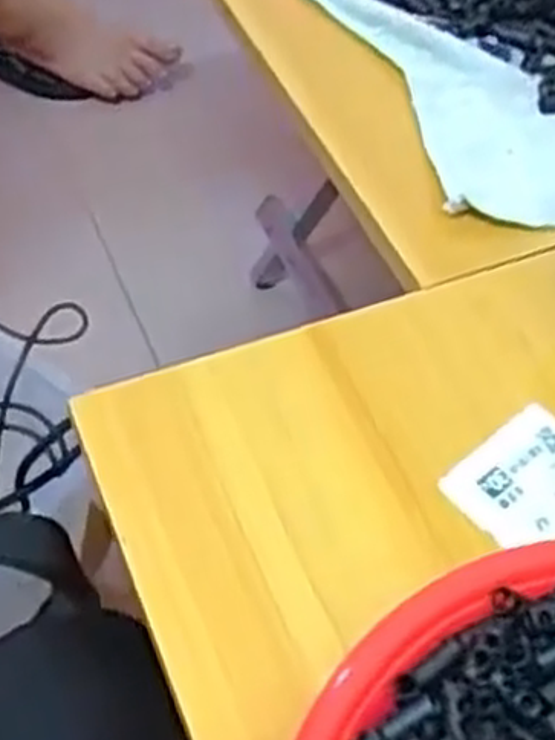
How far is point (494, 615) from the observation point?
36.7 cm

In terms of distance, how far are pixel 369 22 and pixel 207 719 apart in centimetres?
35.9

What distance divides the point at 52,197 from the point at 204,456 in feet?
2.94

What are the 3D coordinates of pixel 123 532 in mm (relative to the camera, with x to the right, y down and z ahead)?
(-60, 63, 428)

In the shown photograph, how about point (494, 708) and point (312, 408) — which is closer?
point (494, 708)

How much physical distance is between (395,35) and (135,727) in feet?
1.19

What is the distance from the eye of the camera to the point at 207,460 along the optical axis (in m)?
0.45

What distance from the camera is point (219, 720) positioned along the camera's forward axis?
16.80 inches

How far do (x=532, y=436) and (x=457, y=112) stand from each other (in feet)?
0.64

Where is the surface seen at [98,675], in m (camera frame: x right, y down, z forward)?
(-0.069, 0.118, 0.431)

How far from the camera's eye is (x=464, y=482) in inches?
16.48

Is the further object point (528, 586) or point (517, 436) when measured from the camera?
point (517, 436)

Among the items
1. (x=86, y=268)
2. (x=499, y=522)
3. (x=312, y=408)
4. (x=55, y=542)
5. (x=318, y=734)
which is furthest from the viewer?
(x=86, y=268)

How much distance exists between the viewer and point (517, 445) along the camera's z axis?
428 mm

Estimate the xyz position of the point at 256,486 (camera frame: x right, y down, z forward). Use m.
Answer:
(-0.009, 0.048, 0.454)

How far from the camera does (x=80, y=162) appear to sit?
1.25 meters

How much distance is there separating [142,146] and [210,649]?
881 millimetres

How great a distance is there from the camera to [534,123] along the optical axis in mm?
540

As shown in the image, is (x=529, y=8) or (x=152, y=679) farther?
(x=529, y=8)

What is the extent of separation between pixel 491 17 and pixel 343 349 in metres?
0.23

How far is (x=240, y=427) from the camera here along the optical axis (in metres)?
0.45

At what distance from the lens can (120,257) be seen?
4.022 feet

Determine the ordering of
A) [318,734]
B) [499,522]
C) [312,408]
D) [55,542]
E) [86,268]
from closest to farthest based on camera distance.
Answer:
[318,734], [499,522], [312,408], [55,542], [86,268]
